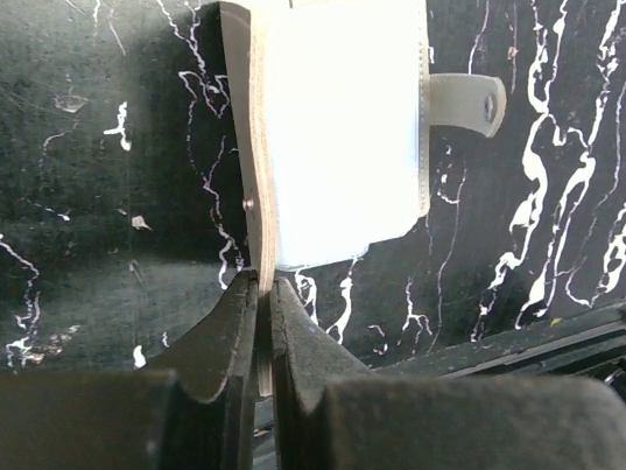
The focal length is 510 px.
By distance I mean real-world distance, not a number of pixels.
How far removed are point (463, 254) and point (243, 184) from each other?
13.8cm

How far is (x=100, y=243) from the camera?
0.174 meters

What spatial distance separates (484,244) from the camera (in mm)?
282

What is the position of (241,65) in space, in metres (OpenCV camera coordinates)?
(-0.024, -0.057, 0.169)

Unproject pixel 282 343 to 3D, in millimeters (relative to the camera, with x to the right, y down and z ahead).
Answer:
(-6, 20, 93)

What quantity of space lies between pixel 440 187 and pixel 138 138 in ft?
0.481

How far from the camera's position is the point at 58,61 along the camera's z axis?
0.148 m

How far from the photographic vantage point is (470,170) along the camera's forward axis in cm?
25.7

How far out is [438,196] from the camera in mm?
252

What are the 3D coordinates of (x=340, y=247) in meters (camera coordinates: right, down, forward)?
(0.011, 0.005, 0.200)

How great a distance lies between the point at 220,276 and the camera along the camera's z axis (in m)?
0.204

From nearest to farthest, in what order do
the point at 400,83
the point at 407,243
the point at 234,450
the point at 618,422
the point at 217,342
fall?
the point at 618,422
the point at 234,450
the point at 217,342
the point at 400,83
the point at 407,243

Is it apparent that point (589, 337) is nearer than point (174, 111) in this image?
No

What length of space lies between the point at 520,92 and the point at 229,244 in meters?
0.164

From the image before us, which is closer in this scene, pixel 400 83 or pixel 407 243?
pixel 400 83

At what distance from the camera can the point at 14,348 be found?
17.1 centimetres

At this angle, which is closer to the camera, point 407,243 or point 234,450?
point 234,450

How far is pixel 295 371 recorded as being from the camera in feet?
0.258

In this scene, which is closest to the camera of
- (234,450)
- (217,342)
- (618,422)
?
(618,422)

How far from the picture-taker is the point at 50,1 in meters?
0.141

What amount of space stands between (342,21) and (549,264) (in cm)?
21.9

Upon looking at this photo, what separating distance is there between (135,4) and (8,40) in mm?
40

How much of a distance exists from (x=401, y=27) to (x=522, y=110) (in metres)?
0.105
